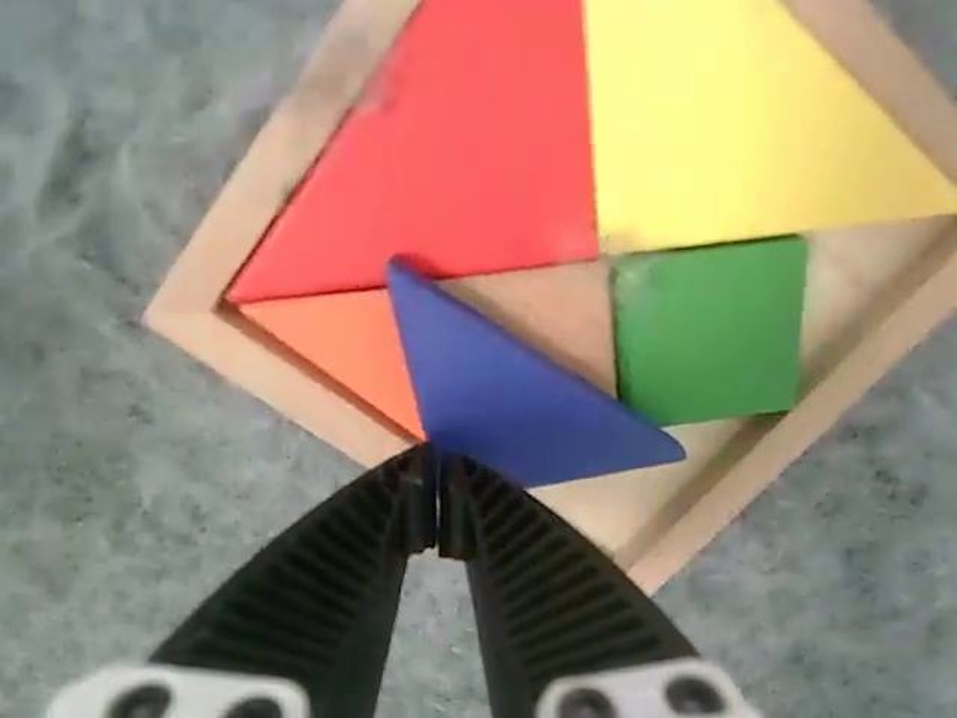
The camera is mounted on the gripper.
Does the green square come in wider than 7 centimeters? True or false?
False.
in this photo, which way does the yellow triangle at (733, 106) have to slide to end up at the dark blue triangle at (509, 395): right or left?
Left.
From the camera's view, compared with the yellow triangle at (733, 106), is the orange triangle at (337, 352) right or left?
Left.
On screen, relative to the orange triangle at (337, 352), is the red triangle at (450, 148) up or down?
Up.
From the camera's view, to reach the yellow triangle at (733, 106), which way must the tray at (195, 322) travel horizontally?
Right.
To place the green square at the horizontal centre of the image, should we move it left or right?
Left.
